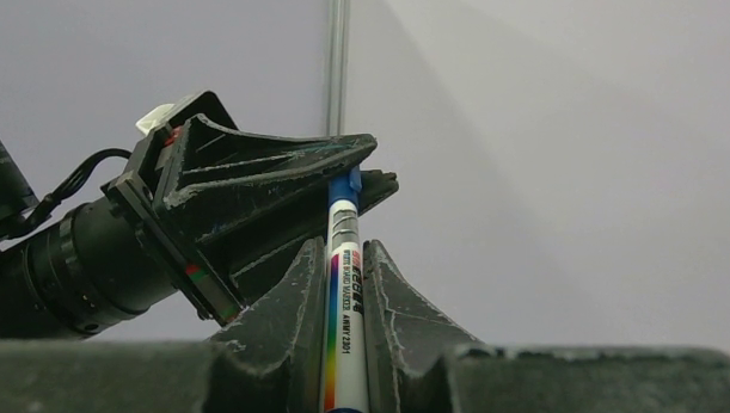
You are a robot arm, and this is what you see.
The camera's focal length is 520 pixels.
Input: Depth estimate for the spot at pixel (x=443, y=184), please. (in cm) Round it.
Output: 83 cm.
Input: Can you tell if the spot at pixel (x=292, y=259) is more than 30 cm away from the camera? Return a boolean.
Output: False
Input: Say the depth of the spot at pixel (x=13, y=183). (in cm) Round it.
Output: 23 cm.
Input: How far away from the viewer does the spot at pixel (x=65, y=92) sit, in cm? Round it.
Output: 61 cm.
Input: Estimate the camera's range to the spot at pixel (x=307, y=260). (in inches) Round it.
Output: 5 in.
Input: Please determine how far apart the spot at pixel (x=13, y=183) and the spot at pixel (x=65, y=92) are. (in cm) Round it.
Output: 45 cm.
